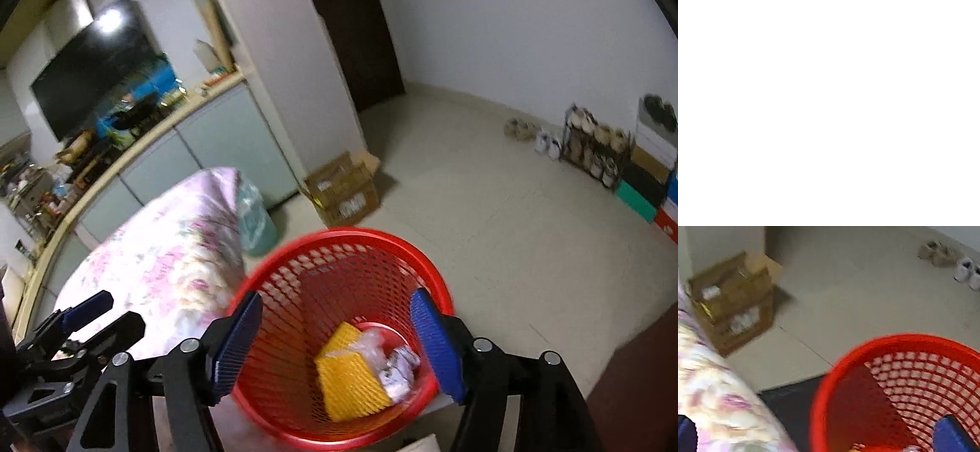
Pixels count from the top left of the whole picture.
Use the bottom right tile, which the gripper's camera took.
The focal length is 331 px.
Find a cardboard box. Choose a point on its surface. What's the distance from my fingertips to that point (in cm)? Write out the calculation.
Where the fingertips would meet: pixel (811, 419), depth ≈ 13.1 cm
Cardboard box: pixel (733, 304), depth ≈ 103.9 cm
Ahead = object depth - fingertip depth = 103.9 - 13.1 = 90.8 cm
Right of the fingertips ≈ -25.2 cm
Down from the fingertips ≈ -12.6 cm
Distance = √(ahead² + right² + down²) = √(90.8² + (-25.2)² + (-12.6)²) = 95.1 cm
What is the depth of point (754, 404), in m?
0.234
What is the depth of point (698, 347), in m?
0.259
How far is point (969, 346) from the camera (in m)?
1.256
